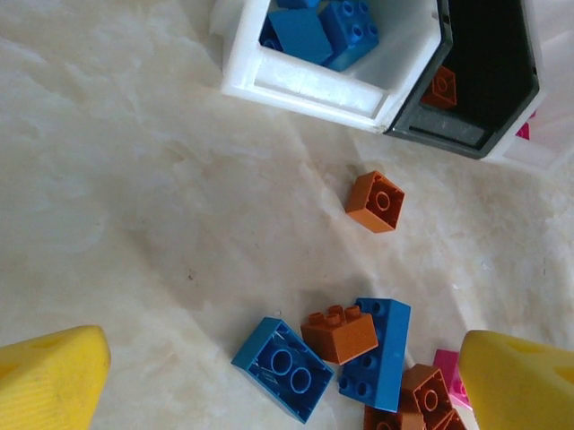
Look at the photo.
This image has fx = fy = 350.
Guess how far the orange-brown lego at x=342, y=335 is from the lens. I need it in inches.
Approx. 7.7 in.
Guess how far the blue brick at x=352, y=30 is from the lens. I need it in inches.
Approx. 8.8 in.
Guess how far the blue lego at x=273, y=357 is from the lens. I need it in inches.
Approx. 7.4 in.
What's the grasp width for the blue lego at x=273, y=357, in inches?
Approx. 1.2 in.
